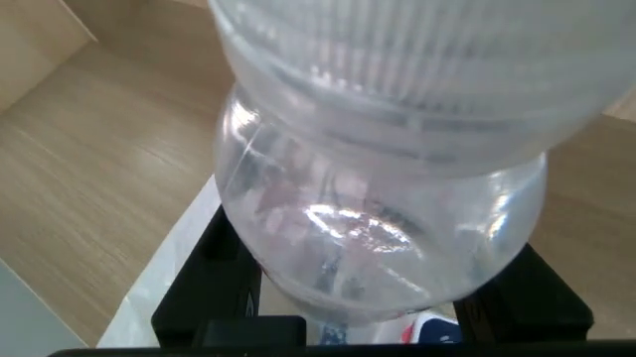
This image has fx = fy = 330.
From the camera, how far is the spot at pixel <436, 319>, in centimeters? Around 23.5 cm
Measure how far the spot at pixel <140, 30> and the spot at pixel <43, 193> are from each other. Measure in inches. Around 13.9 in
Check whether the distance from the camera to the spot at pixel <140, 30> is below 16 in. No
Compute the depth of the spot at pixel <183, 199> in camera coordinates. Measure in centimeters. Around 39.3 cm
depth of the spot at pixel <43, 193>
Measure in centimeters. Around 42.6 cm
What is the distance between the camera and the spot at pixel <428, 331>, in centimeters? Around 23.1 cm
